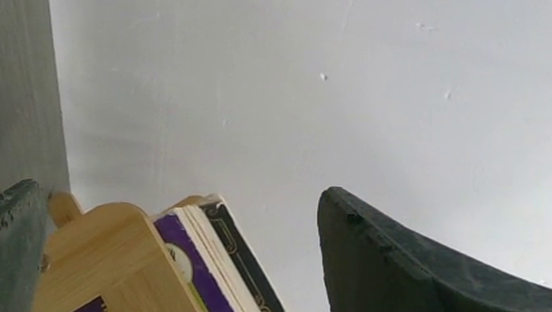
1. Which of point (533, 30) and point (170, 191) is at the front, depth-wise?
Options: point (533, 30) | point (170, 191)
point (533, 30)
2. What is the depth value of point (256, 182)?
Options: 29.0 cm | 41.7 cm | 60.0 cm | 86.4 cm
60.0 cm
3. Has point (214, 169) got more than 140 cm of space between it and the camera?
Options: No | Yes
No
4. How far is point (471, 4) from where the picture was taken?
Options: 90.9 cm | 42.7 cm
42.7 cm
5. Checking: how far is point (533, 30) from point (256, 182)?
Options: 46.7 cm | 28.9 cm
28.9 cm
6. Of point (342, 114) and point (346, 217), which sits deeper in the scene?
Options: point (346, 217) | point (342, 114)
point (342, 114)
